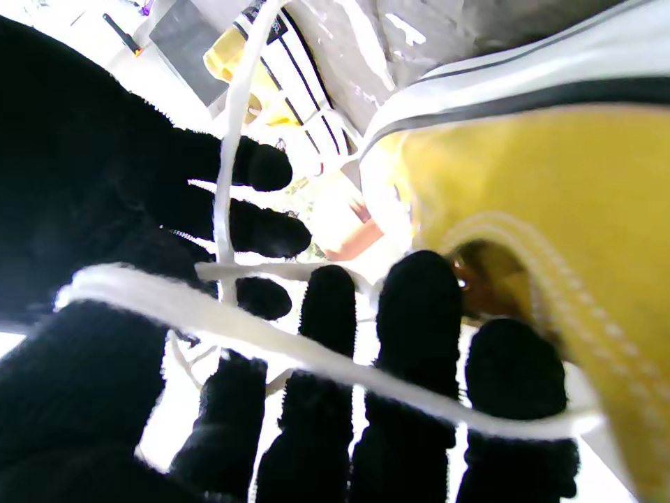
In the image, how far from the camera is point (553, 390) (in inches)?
3.01

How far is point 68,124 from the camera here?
0.124 m

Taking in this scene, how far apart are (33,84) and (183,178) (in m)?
0.056

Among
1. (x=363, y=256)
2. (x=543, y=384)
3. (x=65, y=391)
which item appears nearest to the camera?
(x=65, y=391)

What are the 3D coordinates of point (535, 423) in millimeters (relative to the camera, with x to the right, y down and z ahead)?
(38, 33, 75)

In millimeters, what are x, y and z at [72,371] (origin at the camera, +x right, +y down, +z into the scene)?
(-39, 18, 53)

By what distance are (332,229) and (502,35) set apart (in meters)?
0.478

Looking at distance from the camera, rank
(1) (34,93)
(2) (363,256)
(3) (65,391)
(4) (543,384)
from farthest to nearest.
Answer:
(2) (363,256)
(1) (34,93)
(4) (543,384)
(3) (65,391)

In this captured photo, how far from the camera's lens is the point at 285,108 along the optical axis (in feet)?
1.087

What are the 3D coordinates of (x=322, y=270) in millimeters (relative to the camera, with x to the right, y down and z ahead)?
(-4, 5, 105)

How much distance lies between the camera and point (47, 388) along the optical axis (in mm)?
50

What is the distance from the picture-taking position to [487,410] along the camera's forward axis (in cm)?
7.7

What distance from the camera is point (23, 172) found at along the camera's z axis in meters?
0.114

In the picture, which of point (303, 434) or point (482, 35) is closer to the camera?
point (303, 434)

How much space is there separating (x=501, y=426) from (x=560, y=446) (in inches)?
0.47

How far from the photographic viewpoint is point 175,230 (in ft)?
0.501

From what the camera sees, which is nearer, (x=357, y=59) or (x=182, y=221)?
(x=182, y=221)

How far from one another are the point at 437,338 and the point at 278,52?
0.267 metres

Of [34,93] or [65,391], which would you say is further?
[34,93]

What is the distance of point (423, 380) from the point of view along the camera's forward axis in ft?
0.250

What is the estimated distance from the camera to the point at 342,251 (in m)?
0.581

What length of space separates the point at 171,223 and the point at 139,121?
0.132ft
